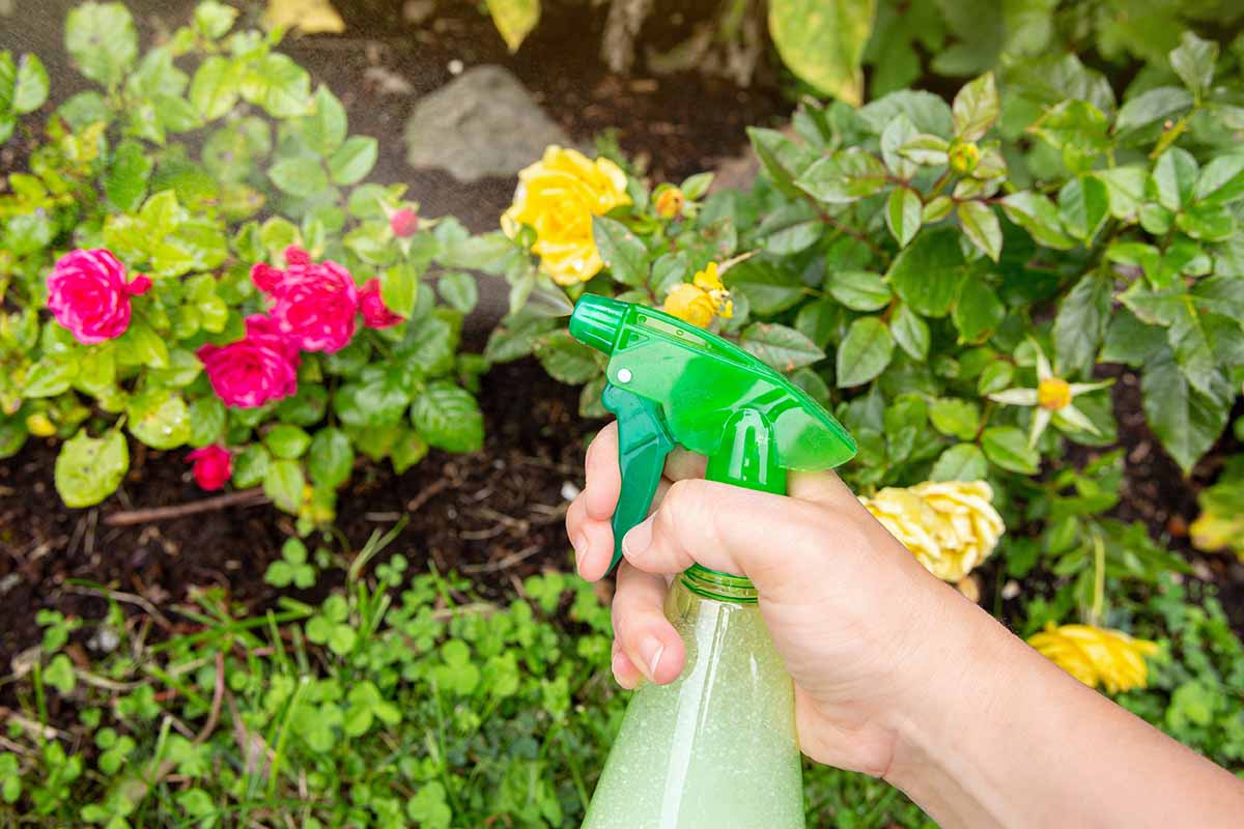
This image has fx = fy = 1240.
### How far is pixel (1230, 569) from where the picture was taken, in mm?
The depth is 806 millimetres.

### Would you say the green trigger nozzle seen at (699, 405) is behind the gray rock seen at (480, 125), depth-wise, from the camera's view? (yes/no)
No

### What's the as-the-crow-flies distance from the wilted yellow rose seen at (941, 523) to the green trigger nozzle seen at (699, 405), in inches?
Looks like 6.2 inches.

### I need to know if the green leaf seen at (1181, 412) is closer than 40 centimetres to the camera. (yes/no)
No

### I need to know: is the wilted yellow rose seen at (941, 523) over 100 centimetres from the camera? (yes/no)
No

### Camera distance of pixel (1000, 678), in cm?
41.6 centimetres.

